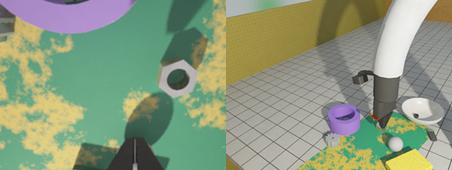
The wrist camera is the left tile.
In the direction the gripper is pointing, how far off is the nut at 180,85 (cm)? Roughly is fine. Don't use digits.

Four centimetres

the move, not forward, that aims the claw at the nut at 180,85 (cm)? Roughly is fine. Don't use digits.

Four centimetres right, three centimetres up

